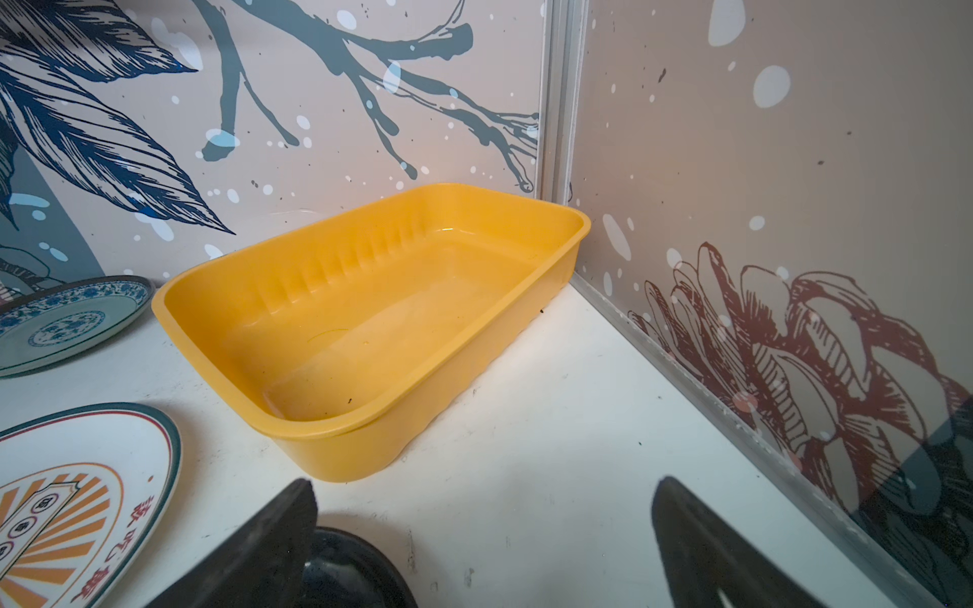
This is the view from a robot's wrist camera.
If the yellow bin at <339, 326> were picked up and set down at the plate at <89, 469>, which way would it have moved across the image: left or right?

Left

Suppose the plate at <89, 469> doesn't move. Would the yellow bin at <339, 326> have to travel farther from the camera or closer to the camera to reach it?

Closer

What vertical direction in the picture is the yellow bin at <339, 326> from the plate at <89, 469>, up or down?

Up

